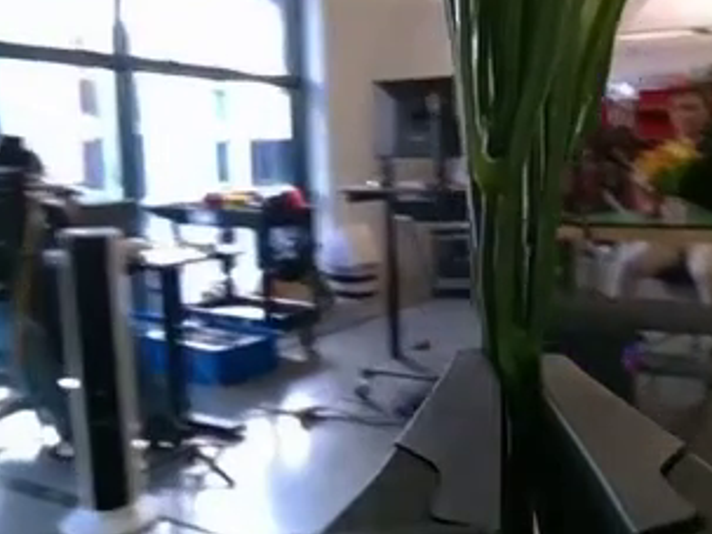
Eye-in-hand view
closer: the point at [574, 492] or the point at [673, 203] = point at [574, 492]
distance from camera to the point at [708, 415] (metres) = 3.12
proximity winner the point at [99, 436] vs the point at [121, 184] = point at [99, 436]
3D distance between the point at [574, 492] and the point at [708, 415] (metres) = 3.45
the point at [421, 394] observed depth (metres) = 3.64
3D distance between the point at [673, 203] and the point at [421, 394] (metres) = 1.46
